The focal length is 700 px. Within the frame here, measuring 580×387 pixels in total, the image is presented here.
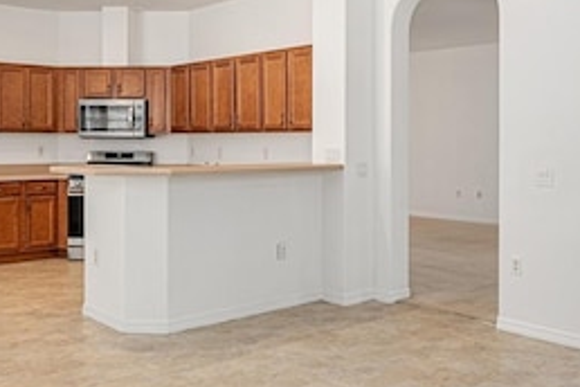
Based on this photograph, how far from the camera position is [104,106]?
7.88 m

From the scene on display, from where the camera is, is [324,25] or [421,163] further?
[421,163]

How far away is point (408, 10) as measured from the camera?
560 centimetres

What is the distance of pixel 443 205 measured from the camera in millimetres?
11628

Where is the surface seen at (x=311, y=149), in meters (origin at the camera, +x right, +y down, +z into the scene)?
(0.20, -0.42, 6.48)

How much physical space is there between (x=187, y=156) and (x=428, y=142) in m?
5.04

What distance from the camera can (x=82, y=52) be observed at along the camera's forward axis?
26.9 feet

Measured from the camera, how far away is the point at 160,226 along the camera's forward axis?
482 cm

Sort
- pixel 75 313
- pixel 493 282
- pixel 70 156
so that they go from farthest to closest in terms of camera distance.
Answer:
pixel 70 156 > pixel 493 282 > pixel 75 313

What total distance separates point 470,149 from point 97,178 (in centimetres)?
734

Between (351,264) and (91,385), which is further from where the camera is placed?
(351,264)

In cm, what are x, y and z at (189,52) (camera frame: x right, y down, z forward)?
(-117, -167, 814)

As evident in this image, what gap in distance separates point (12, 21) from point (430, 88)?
6.71 m

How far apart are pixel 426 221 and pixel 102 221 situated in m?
7.14

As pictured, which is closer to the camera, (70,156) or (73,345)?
(73,345)

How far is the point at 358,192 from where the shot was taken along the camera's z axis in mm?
5675

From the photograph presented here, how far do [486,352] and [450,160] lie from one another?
24.4 ft

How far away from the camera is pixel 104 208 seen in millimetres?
5101

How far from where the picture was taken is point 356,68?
556 cm

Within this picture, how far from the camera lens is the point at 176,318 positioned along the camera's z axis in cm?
490

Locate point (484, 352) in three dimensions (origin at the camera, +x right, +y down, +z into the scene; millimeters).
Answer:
(1204, 965, 4370)

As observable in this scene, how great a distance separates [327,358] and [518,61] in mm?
2321

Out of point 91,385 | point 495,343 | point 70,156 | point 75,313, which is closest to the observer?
point 91,385
